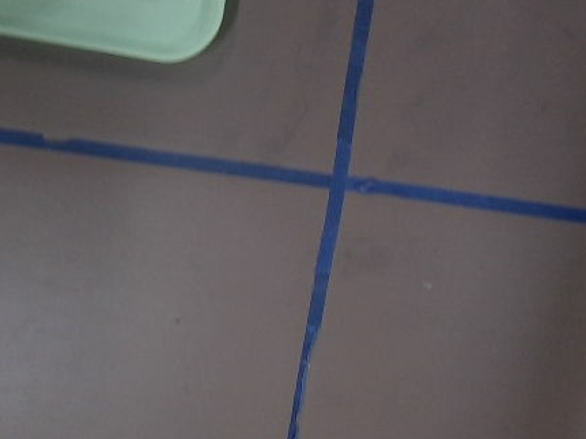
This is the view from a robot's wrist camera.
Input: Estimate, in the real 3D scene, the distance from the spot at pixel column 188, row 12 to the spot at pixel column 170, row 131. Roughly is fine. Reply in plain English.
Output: 7 cm
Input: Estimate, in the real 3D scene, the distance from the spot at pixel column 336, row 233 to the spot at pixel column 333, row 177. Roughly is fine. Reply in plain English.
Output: 4 cm
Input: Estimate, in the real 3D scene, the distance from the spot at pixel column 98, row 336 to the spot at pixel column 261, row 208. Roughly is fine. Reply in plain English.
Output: 14 cm
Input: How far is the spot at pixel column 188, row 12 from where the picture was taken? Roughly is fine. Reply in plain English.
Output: 40 cm or so.
